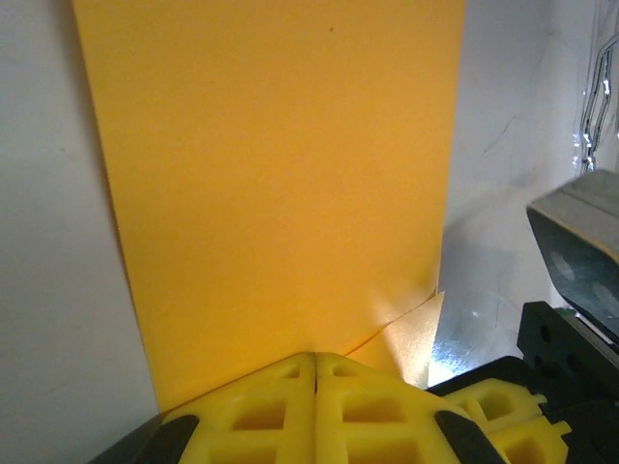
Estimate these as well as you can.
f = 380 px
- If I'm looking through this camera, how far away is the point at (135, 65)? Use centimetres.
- 5.2 centimetres
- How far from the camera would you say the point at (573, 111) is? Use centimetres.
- 25.0 centimetres
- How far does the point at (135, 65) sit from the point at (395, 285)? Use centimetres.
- 9.1 centimetres
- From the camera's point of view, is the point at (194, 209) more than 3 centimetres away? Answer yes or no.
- Yes
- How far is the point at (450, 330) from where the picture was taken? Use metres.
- 0.166 metres
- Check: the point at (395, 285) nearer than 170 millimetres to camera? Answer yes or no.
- Yes
